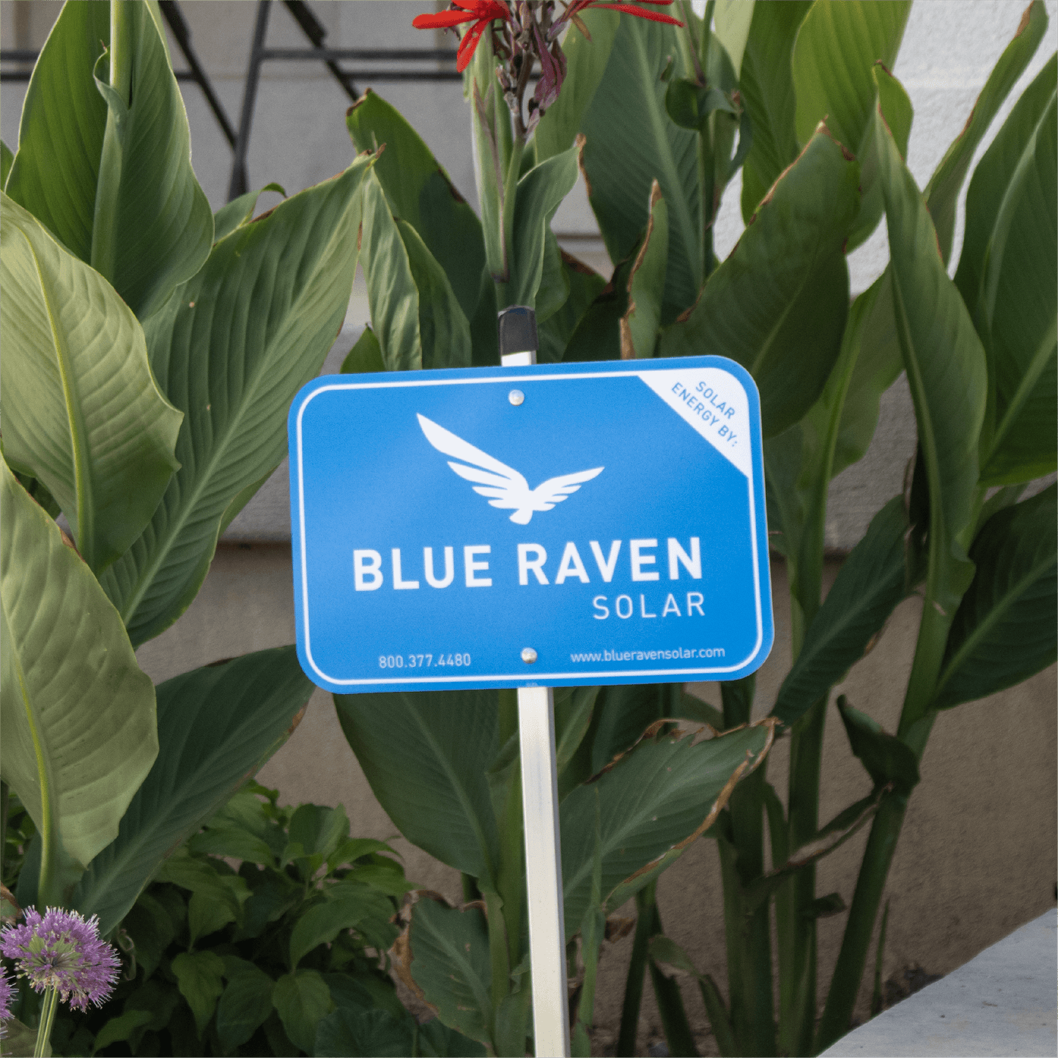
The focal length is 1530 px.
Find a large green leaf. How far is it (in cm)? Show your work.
Pixel: (933, 376)
Endpoints: (878, 122), (950, 617)
Apparent size = sqrt((950 - 878)^2 + (617 - 122)^2) = 500 px
True size ≈ 38.0 cm
Depth = focal length * true size / apparent size = 1530 * 38.0 / 500 = 116.3 cm
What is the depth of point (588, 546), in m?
0.93
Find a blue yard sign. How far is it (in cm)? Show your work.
Pixel: (530, 526)
Endpoints: (293, 534), (763, 518)
Apparent size = sqrt((763 - 293)^2 + (534 - 518)^2) = 470 px
True size ≈ 28.8 cm
Depth = focal length * true size / apparent size = 1530 * 28.8 / 470 = 93.8 cm
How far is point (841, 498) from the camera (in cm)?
169.6
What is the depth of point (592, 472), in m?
0.94
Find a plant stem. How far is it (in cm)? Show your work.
Pixel: (860, 920)
Endpoints: (822, 1049), (896, 793)
Apparent size = sqrt((896 - 822)^2 + (1049 - 793)^2) = 266 px
True size ≈ 22.3 cm
Depth = focal length * true size / apparent size = 1530 * 22.3 / 266 = 128.3 cm
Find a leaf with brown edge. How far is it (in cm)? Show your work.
Pixel: (783, 286)
Endpoints: (764, 434), (831, 137)
Apparent size = sqrt((831 - 764)^2 + (434 - 137)^2) = 304 px
True size ≈ 22.9 cm
Depth = focal length * true size / apparent size = 1530 * 22.9 / 304 = 115.3 cm
